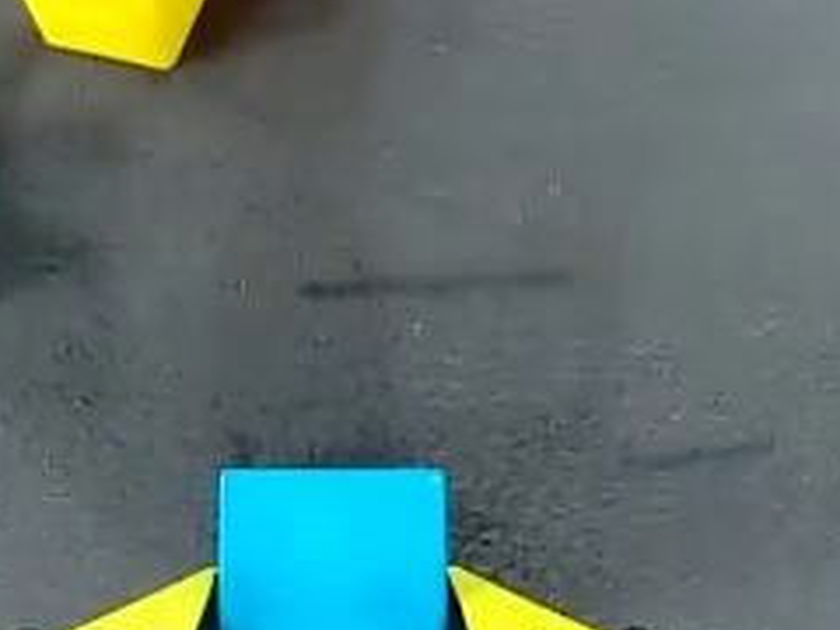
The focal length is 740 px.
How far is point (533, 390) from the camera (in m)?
0.13
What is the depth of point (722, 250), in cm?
14.1
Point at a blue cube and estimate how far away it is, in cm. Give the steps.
Position in the image: (330, 565)
Edges: (218, 579), (449, 579)
Size in the image = 449 - 218 = 231 px
Actual size ~ 3.0 cm
Depth = focal length * actual size / size in the image = 740 * 3.0 / 231 = 9.6 cm
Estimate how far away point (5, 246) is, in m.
0.13
